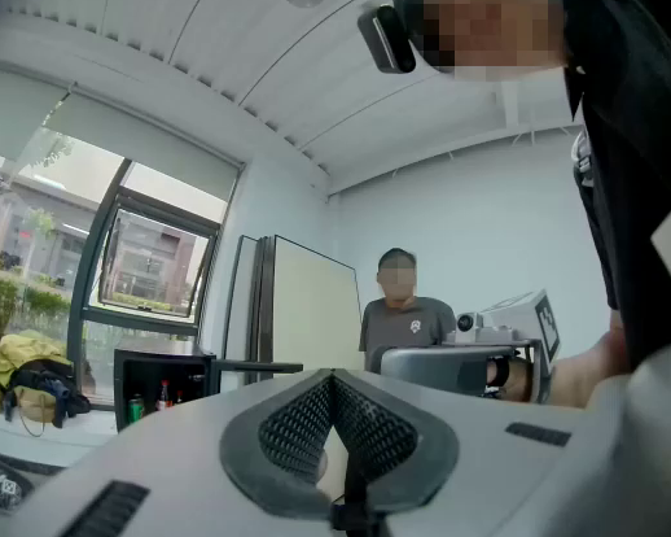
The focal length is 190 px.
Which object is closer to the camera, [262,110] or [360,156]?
[262,110]

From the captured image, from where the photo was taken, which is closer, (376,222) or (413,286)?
(413,286)

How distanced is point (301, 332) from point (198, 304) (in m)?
0.874

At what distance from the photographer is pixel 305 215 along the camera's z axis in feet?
6.369

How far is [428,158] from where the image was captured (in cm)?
166.1

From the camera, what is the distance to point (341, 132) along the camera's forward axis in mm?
1644

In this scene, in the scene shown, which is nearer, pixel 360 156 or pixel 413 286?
pixel 413 286

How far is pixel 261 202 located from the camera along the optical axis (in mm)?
1563

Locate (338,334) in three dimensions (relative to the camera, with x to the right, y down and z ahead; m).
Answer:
(0.025, 0.483, 1.391)

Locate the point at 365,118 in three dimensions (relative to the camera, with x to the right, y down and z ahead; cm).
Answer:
(26.8, -130.6, 147.2)

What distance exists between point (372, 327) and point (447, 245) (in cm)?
95.3

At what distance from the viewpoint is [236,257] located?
4.291ft

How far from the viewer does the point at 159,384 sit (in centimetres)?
62.8

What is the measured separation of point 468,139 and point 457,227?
31.23 inches

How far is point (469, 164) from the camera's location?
55.32 inches

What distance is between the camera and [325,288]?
1.452 m

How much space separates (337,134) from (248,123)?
81.6cm

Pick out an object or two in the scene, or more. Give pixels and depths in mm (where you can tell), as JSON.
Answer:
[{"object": "green can", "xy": [135, 410]}, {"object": "grey shirt", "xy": [406, 318], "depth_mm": 849}, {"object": "small black fridge", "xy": [162, 391], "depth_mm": 615}, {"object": "white panel", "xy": [303, 313], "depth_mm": 1211}]
